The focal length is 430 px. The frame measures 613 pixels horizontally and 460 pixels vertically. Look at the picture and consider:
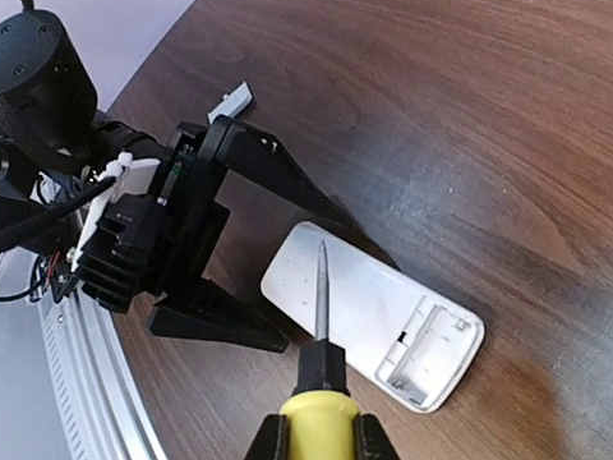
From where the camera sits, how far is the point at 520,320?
0.187m

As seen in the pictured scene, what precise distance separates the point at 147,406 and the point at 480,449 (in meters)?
0.250

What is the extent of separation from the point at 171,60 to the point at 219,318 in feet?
1.369

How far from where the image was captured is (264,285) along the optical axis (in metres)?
0.264

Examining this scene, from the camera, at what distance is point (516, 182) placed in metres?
0.212

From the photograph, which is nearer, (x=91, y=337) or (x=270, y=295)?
(x=270, y=295)

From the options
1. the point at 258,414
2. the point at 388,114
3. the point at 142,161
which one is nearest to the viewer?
the point at 142,161

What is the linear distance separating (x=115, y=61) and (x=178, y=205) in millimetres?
511

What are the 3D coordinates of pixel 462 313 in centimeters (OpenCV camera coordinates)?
(7.3, 4.0, 19.3)

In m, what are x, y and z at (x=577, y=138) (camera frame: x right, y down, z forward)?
(0.146, -0.047, 0.198)

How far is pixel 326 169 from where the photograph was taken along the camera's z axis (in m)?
0.293

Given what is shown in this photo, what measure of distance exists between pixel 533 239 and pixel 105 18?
635mm

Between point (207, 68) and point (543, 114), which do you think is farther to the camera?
point (207, 68)

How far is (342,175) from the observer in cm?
28.3

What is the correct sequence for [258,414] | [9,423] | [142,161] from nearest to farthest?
[142,161] < [258,414] < [9,423]

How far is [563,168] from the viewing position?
19.8cm

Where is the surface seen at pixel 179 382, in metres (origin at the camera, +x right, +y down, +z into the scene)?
(-0.094, 0.114, 0.300)

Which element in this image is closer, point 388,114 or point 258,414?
point 258,414

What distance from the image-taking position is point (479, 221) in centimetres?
21.7

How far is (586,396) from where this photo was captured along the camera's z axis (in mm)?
156

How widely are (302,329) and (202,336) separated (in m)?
0.061

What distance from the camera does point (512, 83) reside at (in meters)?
0.232

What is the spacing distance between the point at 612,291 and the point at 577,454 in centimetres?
7.6
